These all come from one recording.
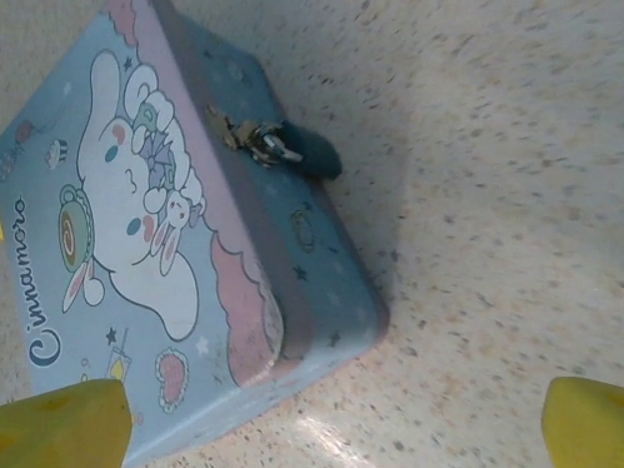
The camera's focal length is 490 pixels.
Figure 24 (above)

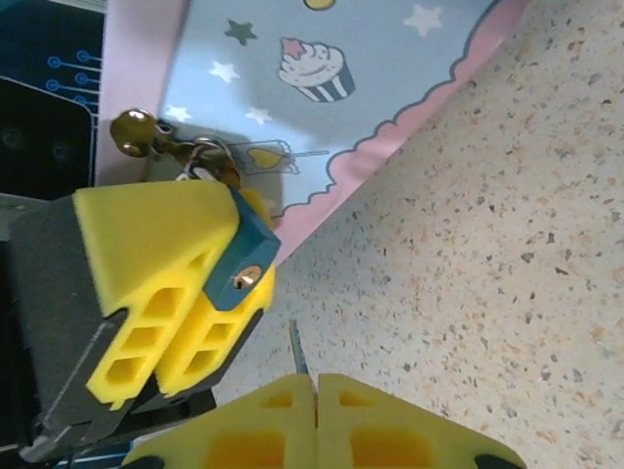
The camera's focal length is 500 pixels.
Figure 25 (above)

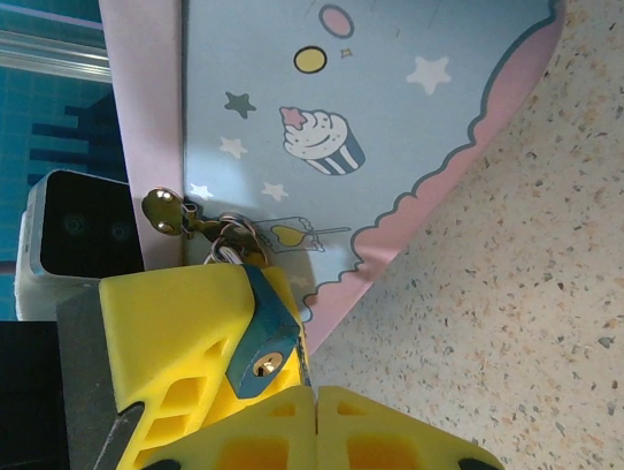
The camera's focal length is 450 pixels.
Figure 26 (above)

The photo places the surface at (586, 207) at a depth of 14 cm.
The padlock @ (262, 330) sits 10 cm from the camera.
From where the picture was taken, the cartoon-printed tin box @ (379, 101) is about 8 cm away.
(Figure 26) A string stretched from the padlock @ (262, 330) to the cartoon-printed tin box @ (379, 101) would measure 6 cm.
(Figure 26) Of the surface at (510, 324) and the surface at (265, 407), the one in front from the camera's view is the surface at (265, 407).
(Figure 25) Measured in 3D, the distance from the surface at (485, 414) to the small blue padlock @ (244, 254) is 10 cm.
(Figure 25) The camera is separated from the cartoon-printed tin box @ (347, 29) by 10 cm.
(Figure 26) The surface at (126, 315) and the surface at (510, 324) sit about 13 cm from each other.
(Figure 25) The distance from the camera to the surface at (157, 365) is 15 cm.
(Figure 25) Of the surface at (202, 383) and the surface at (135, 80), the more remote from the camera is the surface at (202, 383).
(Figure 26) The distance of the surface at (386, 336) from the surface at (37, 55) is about 77 cm.
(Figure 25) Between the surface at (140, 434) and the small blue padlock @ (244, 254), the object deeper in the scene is the surface at (140, 434).
